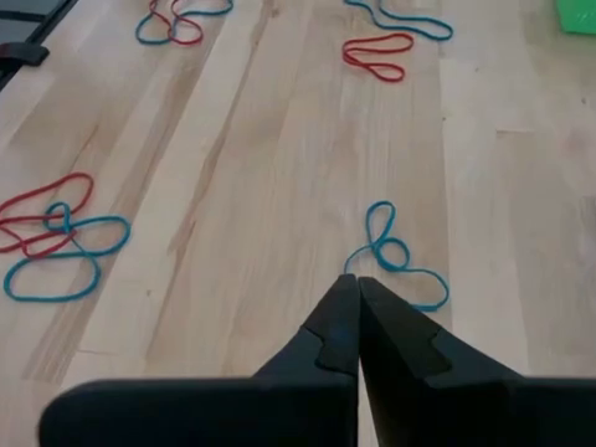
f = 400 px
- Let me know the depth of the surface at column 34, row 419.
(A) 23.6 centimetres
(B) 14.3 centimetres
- (A) 23.6 centimetres
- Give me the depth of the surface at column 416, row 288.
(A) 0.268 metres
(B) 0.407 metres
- (A) 0.268 metres
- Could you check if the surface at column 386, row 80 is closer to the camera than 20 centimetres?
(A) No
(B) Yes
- (A) No
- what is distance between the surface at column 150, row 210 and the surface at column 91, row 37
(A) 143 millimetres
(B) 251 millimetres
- (B) 251 millimetres
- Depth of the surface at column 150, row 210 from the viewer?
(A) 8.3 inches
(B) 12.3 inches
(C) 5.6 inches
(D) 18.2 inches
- (B) 12.3 inches
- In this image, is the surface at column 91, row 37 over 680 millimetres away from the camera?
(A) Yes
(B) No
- (B) No
